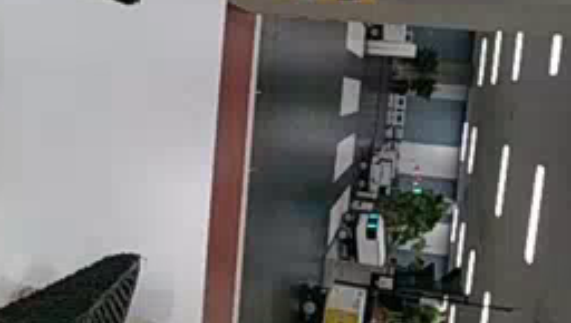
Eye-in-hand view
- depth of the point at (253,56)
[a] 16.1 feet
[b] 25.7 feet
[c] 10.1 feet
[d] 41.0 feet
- [c]
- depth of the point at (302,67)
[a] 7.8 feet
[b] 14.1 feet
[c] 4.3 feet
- [b]
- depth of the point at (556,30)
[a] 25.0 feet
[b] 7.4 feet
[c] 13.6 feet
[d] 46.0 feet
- [b]
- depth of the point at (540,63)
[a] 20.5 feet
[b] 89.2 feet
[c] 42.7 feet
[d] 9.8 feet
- [a]
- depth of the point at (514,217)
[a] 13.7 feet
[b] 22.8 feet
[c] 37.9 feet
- [b]
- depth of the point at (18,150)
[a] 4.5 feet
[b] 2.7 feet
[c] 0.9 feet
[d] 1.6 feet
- [c]
